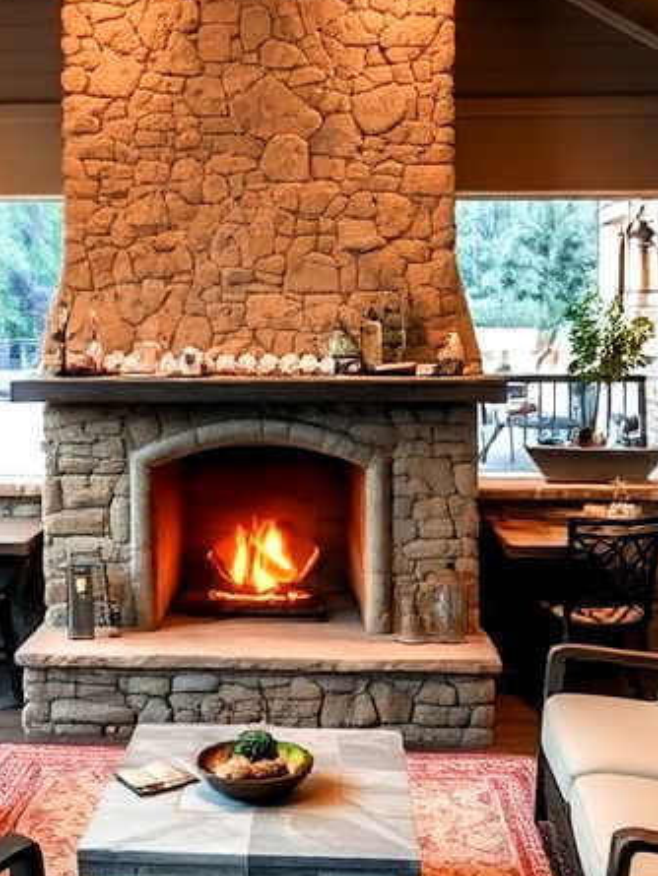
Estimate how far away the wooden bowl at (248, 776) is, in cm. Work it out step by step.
Endpoints: (196, 764), (313, 768)
True size ≈ 33.7 cm
Size in the image = √((313 - 196)² + (768 - 764)²) = 117 px
Focal length ≈ 1200 px
Distance = focal length × true size / size in the image = 1200 × 33.7 / 117 = 345.6 cm
